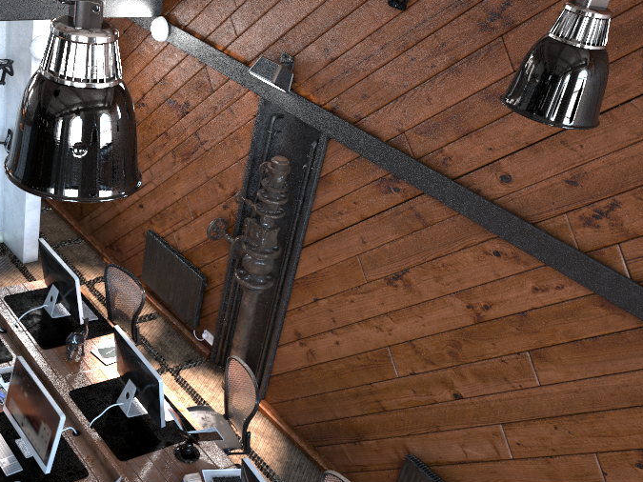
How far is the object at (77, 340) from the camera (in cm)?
684.4
